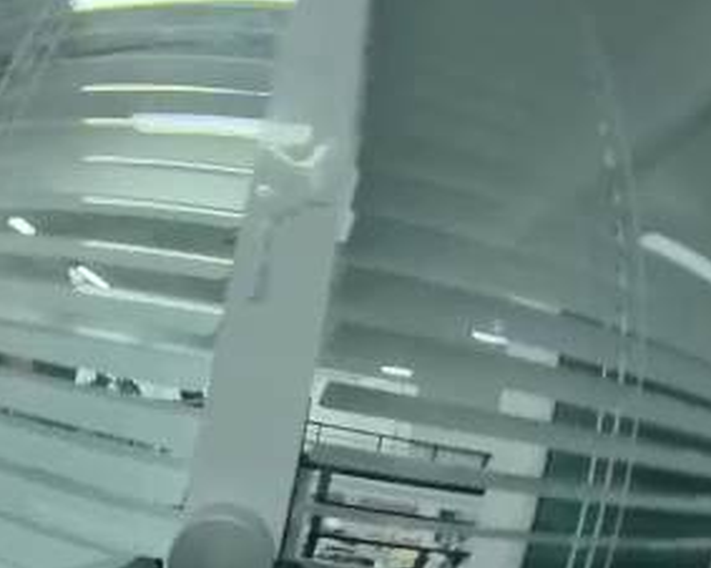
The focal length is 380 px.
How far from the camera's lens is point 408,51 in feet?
0.653

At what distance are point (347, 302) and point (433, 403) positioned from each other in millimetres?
51

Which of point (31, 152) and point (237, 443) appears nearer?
point (237, 443)

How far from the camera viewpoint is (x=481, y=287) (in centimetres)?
16.6

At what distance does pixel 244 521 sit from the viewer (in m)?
0.089

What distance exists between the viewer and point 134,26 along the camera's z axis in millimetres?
184

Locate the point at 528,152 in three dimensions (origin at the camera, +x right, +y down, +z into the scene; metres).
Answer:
(0.085, -0.064, 0.192)

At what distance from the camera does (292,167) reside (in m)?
0.143

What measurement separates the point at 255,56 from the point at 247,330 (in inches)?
5.92

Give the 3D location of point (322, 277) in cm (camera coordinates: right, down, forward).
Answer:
(-1.1, -0.2, 13.2)

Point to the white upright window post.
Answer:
[302,212]

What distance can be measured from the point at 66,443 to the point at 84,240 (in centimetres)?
9.2

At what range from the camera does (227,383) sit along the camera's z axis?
0.112 m

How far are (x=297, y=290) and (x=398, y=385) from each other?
5.5cm

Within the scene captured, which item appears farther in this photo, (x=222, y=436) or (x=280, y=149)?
(x=280, y=149)

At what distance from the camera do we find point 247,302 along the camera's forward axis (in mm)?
122

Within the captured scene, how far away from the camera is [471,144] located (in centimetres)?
18.5
